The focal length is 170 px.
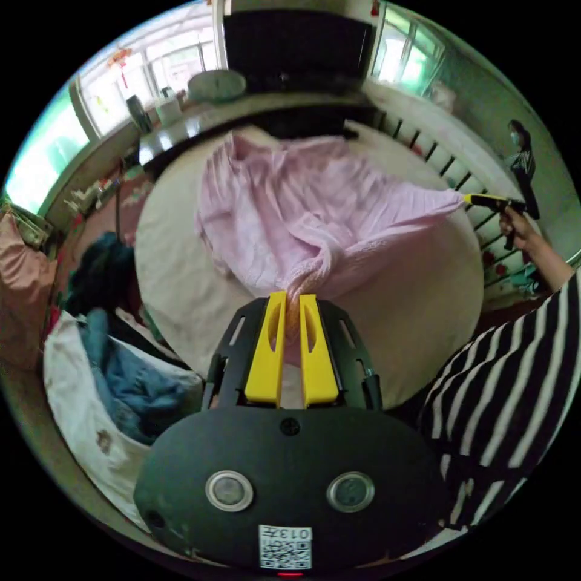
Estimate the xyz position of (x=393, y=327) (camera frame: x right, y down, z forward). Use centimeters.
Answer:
(17.8, 6.0, 27.3)

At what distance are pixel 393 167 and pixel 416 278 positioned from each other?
40.6cm

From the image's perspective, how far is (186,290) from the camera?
0.272 metres

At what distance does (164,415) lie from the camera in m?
0.126

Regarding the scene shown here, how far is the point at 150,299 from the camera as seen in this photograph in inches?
10.36

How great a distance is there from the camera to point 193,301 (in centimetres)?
26.8

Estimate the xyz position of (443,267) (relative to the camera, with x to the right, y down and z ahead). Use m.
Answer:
(0.360, -0.063, 0.313)

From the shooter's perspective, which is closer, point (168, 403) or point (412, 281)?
point (168, 403)

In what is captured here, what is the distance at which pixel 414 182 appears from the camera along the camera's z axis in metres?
0.400

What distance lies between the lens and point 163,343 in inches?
11.82

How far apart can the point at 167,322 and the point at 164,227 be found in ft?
0.740

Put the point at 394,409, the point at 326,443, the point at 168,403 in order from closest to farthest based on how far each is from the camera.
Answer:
1. the point at 326,443
2. the point at 168,403
3. the point at 394,409

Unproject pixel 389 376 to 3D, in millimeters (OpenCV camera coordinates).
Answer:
(167, 145, 251)

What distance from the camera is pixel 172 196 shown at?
33.6 cm

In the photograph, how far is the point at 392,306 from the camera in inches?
11.12

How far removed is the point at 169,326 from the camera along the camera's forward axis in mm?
254

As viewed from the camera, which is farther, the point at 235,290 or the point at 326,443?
the point at 235,290

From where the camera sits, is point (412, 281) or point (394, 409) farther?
point (412, 281)

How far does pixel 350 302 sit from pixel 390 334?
0.096 m

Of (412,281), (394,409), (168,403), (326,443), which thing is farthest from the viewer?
(412,281)

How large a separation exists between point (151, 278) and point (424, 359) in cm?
57.1

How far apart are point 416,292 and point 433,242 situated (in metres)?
0.164

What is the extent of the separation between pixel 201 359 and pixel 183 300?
0.109 metres
